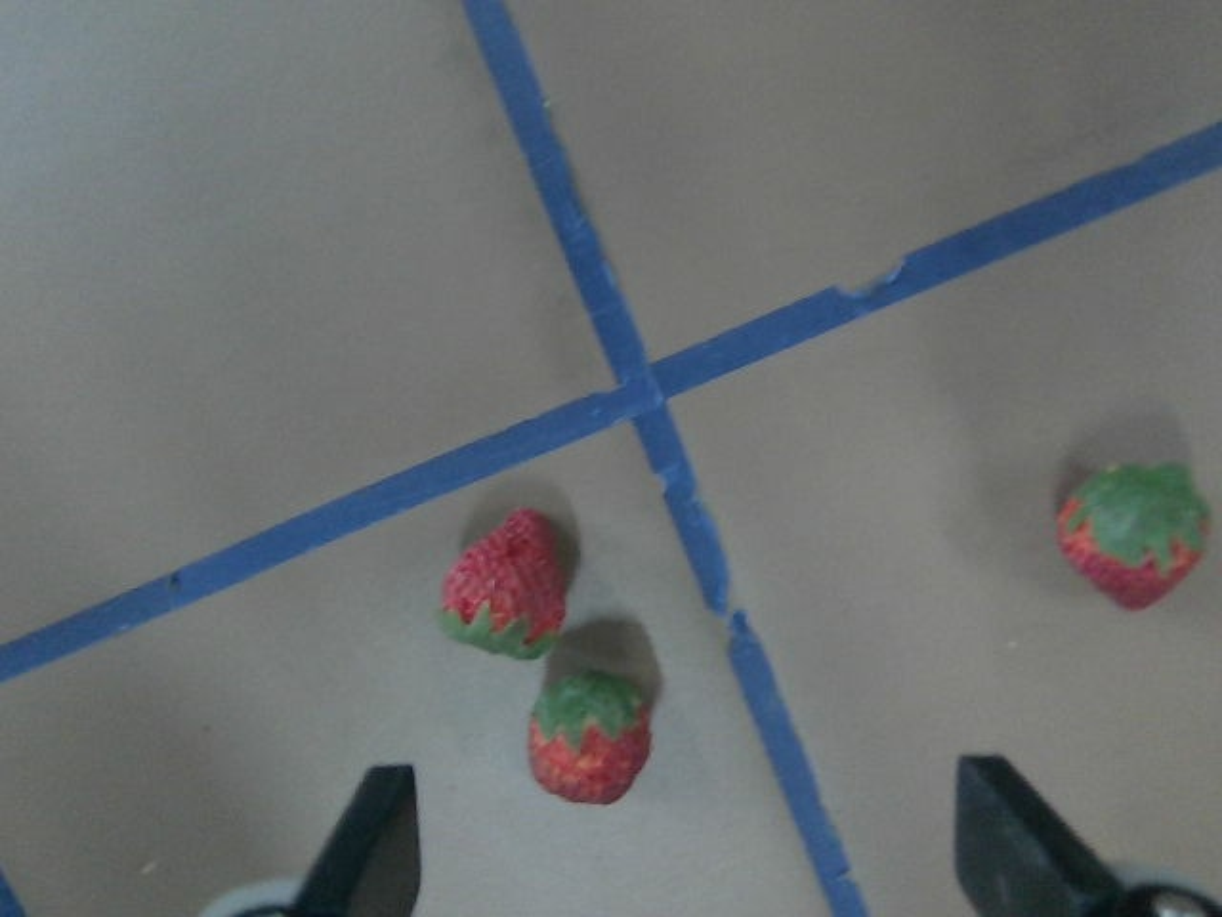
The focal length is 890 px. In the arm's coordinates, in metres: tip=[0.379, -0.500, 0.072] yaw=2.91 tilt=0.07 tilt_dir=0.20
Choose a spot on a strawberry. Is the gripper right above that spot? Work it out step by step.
Strawberry: pixel (1135, 524)
Spot straight below the gripper: (681, 640)
Offset right in the image ~ 0.101 m
Offset up in the image ~ 0.036 m
Image right, in the arm's axes = (cos(yaw), sin(yaw)) = (cos(2.91), sin(2.91)) = (-0.973, 0.230)
Image up, in the arm's axes = (-sin(yaw), cos(yaw)) = (-0.230, -0.973)
Move = offset right * image right + offset up * image up = 0.101 * (-0.973, 0.230) + 0.036 * (-0.230, -0.973) = (-0.107, -0.012) m
Goal = tip + move = (0.379, -0.500) + (-0.107, -0.012) = (0.272, -0.512) m
Length of the move = sqrt((-0.107)**2 + (-0.012)**2) = 0.108 m
Lined up (within 0.02 m)? 0.108 >= 0.02, so no
